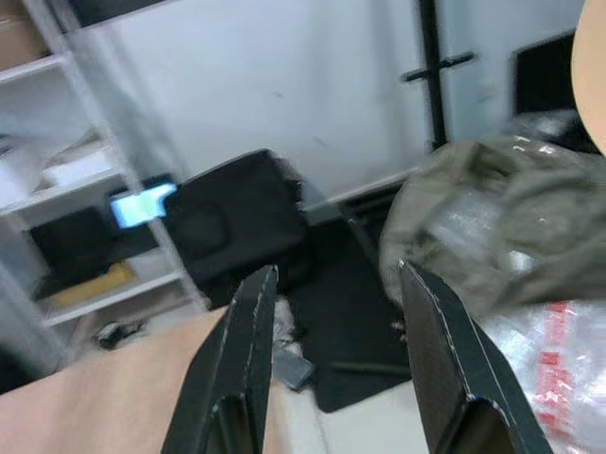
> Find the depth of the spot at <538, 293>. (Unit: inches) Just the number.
30.5
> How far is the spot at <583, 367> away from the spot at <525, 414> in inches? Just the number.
31.0
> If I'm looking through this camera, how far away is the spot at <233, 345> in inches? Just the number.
2.9
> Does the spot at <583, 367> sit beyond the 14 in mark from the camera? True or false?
True.
